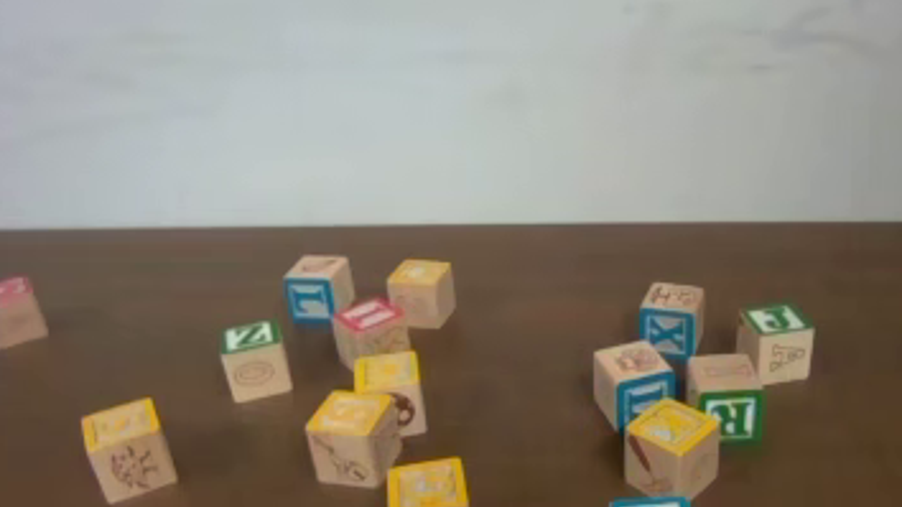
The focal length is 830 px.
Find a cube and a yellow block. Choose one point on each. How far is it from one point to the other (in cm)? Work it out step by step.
Cube: at (128, 449), depth ≈ 37.3 cm
Yellow block: at (421, 485), depth ≈ 33.3 cm
Offset across the image ≈ 14.1 cm
Depth offset = 37.3 − 33.3 = 4.0 cm
Total distance = √(offset across the image² + depth offset²) = √(14.1² + 4.0²) = 14.7 cm
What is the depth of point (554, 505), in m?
0.365
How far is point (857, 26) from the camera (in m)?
0.551
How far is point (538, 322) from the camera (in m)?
0.509
